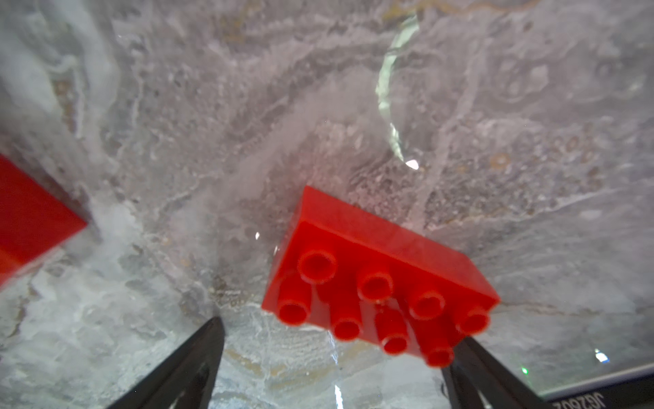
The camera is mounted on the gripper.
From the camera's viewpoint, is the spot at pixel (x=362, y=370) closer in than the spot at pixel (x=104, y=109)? no
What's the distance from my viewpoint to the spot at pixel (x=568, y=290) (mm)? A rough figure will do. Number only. 93
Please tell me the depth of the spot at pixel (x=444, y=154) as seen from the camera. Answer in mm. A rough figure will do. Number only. 68
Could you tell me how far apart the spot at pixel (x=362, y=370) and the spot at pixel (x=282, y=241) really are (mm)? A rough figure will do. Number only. 80
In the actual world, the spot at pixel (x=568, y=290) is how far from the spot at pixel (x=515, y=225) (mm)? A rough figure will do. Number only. 45
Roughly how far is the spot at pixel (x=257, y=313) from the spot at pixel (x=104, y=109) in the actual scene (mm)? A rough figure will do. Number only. 79
